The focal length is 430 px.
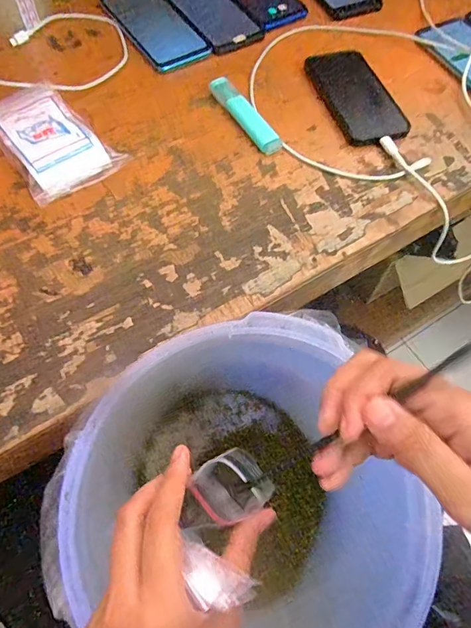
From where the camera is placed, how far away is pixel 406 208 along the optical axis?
0.427 meters

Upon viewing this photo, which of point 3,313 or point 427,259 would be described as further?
point 427,259

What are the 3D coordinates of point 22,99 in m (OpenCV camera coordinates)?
(-0.224, -0.225, 0.451)

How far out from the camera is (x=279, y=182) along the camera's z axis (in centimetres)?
43.6

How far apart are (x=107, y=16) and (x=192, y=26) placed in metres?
0.113

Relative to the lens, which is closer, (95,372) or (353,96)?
(95,372)

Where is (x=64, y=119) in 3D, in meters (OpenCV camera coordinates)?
(-0.174, -0.197, 0.436)

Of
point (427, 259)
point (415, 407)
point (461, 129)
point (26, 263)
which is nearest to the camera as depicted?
point (415, 407)

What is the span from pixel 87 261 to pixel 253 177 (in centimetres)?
18.5

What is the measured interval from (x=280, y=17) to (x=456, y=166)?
30.4cm

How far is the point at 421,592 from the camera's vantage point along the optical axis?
11.48 inches

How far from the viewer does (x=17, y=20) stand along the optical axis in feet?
1.710

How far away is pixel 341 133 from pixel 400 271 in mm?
556

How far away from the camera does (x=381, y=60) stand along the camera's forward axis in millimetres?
512

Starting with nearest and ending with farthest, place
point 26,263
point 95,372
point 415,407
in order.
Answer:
point 415,407 → point 95,372 → point 26,263

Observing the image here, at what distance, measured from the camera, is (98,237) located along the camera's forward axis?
39.8cm

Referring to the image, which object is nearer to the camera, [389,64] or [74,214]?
[74,214]

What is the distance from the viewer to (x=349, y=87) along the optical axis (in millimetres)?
493

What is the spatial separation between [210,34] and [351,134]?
227mm

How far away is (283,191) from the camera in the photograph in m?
0.431

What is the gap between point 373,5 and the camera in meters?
0.572

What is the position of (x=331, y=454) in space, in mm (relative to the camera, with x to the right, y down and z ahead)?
(48, 71, 216)

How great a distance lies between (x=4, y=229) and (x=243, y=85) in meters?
0.310
